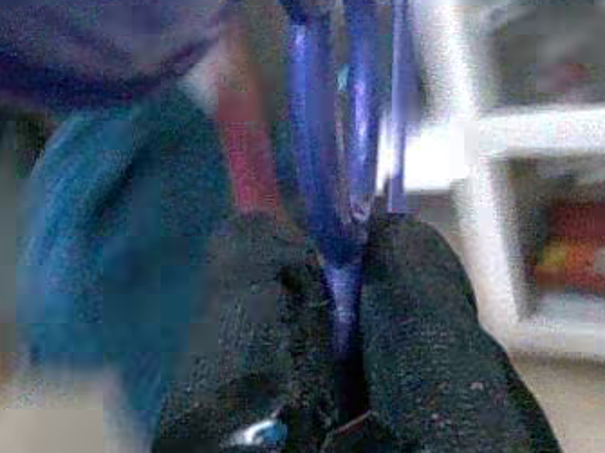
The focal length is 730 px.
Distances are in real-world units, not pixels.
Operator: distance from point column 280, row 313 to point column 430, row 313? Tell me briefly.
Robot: About 1.5 centimeters.
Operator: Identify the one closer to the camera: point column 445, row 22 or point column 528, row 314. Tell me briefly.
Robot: It looks like point column 445, row 22 is nearer.
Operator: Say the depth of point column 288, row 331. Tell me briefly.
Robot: I'd estimate 6.7 centimeters.
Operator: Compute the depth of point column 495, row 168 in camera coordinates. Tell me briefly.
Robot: I'd estimate 97.6 centimeters.
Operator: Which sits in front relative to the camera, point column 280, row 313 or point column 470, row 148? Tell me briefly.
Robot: Should be point column 280, row 313.
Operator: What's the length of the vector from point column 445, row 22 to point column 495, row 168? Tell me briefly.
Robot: My estimate is 20.7 centimeters.
